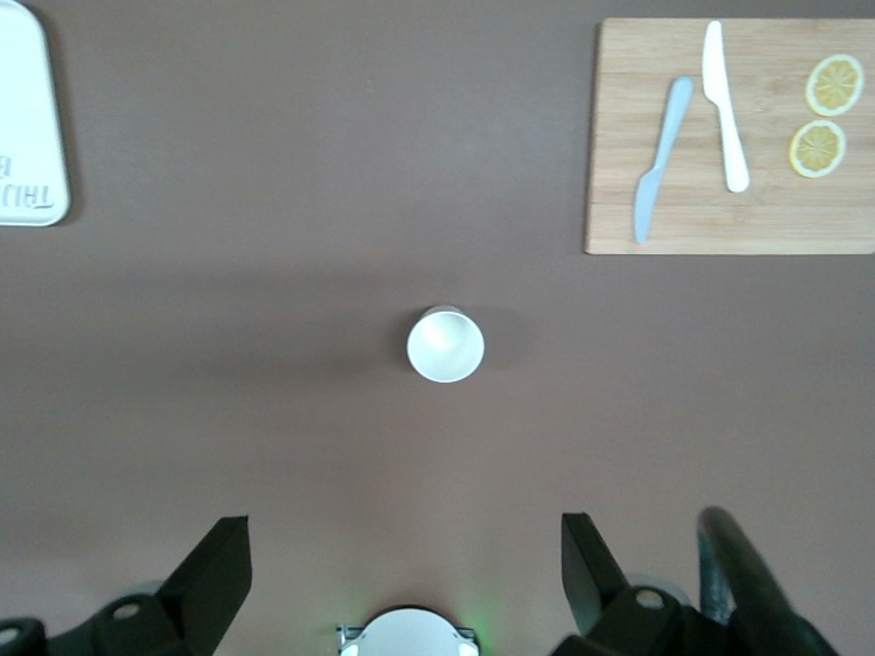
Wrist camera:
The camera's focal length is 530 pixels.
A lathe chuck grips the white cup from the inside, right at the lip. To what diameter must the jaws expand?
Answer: about 0.068 meters
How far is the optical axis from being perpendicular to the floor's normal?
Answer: about 76°
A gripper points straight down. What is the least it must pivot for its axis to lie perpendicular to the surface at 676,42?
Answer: about 1°
